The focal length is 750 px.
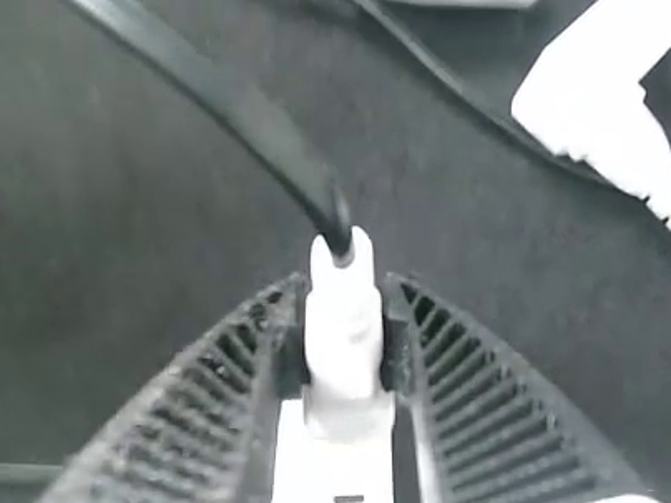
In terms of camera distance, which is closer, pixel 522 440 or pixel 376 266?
pixel 522 440

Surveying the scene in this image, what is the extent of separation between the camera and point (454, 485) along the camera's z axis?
0.289ft

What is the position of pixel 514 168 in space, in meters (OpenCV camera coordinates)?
(0.049, -0.023, 0.201)

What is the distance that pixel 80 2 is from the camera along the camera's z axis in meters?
0.078

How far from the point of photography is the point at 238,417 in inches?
3.92

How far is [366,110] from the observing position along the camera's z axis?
0.209m

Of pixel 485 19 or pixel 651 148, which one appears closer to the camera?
pixel 651 148

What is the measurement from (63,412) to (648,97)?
0.174 metres

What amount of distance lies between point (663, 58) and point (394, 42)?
0.258 ft

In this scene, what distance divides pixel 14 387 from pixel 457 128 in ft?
0.424

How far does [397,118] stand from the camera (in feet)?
0.682

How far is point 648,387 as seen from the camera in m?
0.181

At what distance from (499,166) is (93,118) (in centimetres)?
11.2

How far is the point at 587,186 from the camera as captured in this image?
198mm

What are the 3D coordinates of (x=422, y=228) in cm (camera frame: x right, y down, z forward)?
(2.3, -0.6, 19.7)

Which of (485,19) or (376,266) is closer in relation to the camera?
(376,266)

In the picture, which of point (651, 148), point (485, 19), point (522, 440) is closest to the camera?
point (522, 440)

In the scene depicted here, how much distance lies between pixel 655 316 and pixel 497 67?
81 millimetres

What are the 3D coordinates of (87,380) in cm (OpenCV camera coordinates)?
(-5.9, 3.1, 19.0)

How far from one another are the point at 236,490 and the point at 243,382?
20 mm

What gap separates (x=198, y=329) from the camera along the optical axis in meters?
0.192

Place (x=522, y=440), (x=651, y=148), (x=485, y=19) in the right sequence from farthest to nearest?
(x=485, y=19) > (x=651, y=148) > (x=522, y=440)

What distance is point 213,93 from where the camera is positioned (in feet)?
0.266
